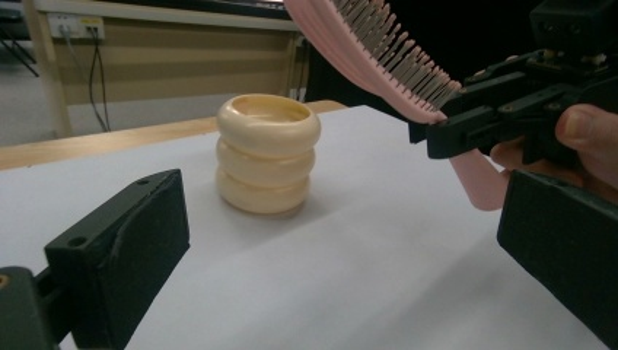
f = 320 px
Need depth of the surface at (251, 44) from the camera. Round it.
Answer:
approx. 171cm
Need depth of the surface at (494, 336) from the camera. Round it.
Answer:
approx. 24cm
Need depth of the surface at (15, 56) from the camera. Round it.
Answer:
approx. 262cm
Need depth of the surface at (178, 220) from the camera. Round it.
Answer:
approx. 9cm
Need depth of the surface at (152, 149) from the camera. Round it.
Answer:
approx. 41cm
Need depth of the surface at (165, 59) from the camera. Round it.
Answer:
approx. 147cm
